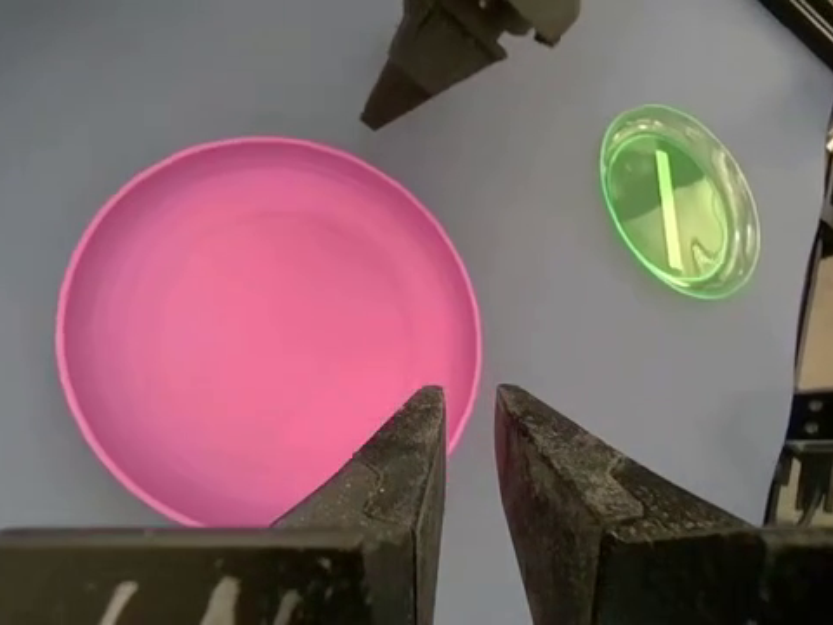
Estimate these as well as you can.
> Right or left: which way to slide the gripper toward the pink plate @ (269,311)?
Left
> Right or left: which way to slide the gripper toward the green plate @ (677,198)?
Right
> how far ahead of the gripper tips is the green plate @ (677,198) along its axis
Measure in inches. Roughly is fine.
13 in
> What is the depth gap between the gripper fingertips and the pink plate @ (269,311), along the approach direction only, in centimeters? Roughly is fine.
16 cm
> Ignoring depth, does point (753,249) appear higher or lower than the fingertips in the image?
Higher
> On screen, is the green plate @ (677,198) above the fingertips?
Yes
